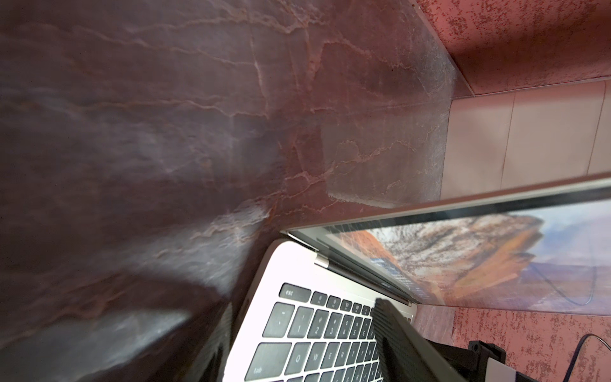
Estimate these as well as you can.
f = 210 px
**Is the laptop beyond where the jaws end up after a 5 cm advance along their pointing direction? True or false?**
False.

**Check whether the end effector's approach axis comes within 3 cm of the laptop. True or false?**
True.

